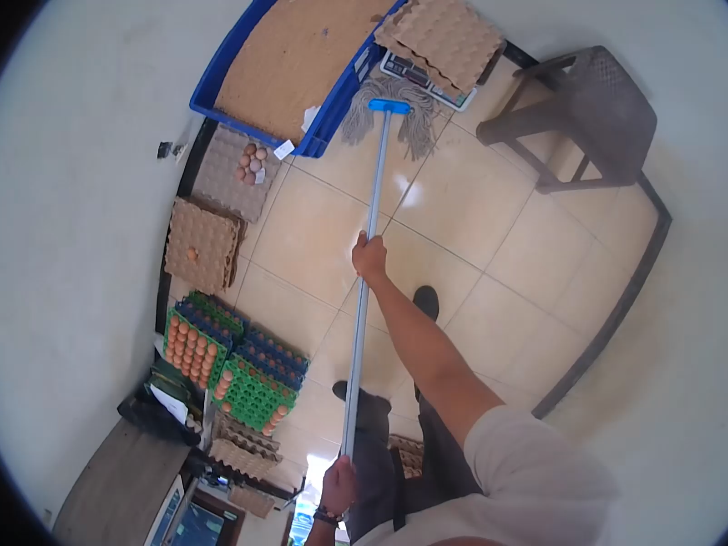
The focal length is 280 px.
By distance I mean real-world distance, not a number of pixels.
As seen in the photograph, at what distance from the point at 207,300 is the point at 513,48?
155.3cm

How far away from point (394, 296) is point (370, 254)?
120 millimetres

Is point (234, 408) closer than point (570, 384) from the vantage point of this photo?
Yes

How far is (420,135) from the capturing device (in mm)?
839

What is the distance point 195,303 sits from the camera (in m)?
0.97

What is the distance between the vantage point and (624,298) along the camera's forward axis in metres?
0.93

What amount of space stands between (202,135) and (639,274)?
194.8cm

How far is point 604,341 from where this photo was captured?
0.96 meters

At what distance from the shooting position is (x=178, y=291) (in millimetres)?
1081

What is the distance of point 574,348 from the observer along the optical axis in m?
1.08

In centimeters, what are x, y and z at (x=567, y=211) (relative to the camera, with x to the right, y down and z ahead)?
(80.3, -24.0, 87.8)

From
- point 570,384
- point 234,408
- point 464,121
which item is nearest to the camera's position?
point 464,121

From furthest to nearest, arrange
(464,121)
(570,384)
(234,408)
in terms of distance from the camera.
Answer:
(570,384) > (234,408) > (464,121)

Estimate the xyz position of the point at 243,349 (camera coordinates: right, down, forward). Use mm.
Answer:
(-456, 288, 959)

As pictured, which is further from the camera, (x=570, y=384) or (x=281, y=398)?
(x=570, y=384)

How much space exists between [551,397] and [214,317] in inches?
65.35

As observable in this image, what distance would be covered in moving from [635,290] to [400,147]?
1232 millimetres

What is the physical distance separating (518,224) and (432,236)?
0.34 metres

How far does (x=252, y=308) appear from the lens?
1.12 metres

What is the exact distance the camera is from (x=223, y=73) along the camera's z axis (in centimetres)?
65.1

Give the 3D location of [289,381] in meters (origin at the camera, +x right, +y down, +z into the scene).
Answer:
(-0.285, 0.404, 0.970)

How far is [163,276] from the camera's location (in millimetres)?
1010
